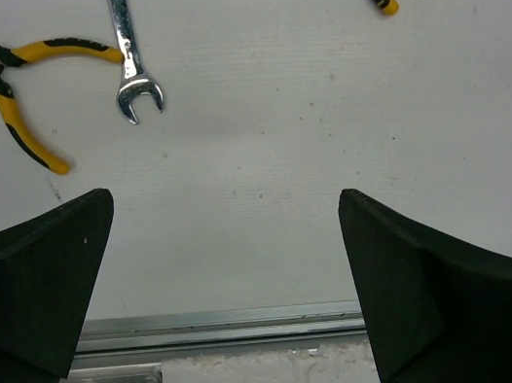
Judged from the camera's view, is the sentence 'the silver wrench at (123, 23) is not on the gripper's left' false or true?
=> false
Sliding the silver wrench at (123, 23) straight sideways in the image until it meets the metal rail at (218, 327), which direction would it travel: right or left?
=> right
